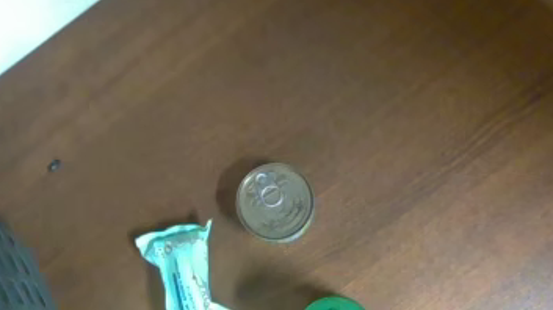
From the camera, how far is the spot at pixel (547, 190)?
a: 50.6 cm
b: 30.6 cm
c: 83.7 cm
a
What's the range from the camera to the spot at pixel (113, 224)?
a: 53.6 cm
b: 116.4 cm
a
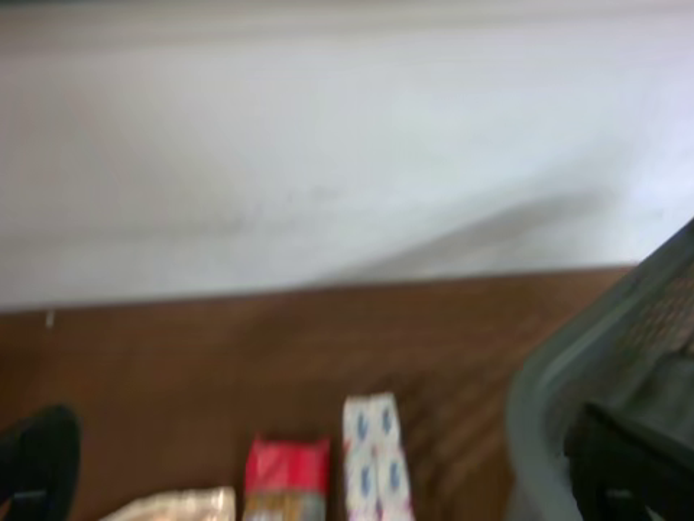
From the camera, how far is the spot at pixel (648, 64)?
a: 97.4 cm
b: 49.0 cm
b
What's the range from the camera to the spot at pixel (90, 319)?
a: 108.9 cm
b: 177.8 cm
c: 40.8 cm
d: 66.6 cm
d
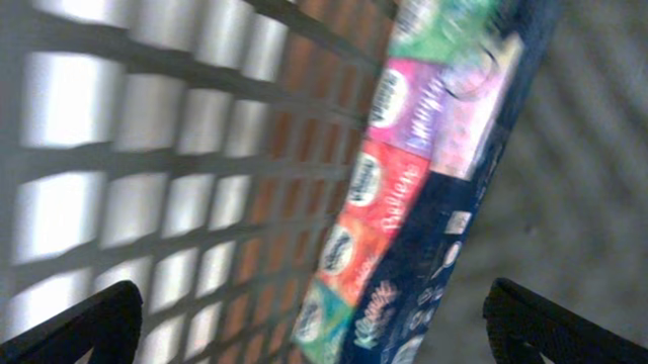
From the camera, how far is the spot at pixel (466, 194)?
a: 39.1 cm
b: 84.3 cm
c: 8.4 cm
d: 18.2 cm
d
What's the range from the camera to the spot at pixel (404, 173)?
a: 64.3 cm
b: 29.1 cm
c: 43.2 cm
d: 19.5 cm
d
